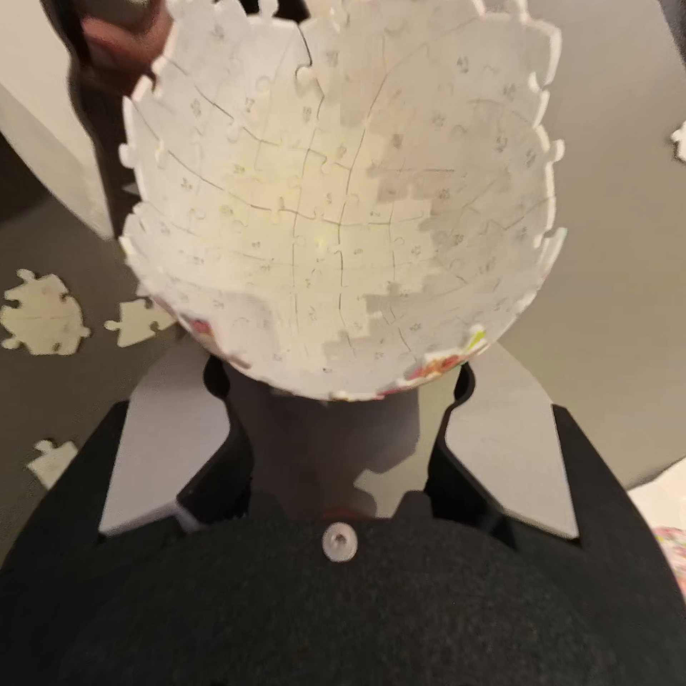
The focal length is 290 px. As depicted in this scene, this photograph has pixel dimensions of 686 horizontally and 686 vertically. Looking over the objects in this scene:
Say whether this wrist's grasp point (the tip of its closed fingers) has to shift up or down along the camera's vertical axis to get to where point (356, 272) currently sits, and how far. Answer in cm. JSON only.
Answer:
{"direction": "up", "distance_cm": 2.2}

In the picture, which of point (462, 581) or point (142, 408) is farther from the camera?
point (142, 408)

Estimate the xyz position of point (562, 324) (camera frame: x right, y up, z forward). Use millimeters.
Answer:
(130, 11, 170)

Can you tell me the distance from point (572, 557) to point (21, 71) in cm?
15.8

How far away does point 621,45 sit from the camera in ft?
0.610

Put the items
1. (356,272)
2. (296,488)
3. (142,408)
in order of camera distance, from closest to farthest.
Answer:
(142,408), (356,272), (296,488)

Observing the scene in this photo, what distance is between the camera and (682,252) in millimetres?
175

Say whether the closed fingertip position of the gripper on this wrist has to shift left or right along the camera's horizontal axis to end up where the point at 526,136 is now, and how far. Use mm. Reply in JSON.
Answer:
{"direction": "right", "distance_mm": 53}

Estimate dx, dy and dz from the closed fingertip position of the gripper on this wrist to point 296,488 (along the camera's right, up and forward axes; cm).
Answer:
(-2.6, -9.1, 1.7)

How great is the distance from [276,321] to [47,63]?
8.9 centimetres

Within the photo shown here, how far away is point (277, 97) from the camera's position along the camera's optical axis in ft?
0.344

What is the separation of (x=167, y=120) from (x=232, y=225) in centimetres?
3.5

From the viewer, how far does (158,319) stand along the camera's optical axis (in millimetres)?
166

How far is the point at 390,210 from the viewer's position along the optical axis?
12.5 cm

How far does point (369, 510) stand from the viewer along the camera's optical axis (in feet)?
0.523

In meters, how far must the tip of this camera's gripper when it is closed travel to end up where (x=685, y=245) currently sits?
0.217

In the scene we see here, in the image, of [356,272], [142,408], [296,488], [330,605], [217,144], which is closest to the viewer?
[330,605]

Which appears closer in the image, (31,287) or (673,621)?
(673,621)

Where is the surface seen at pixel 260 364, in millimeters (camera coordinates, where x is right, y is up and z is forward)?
(-24, -6, 84)

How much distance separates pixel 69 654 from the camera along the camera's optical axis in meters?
0.039

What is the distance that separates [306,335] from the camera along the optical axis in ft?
0.389

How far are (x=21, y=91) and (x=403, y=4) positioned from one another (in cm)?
10.6

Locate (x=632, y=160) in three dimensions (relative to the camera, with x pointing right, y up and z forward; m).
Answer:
(0.180, 0.113, 0.179)

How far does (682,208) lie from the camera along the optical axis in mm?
177

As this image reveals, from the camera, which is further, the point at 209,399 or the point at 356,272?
the point at 356,272

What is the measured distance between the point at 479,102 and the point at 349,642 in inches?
5.22

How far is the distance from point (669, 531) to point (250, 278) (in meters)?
0.258
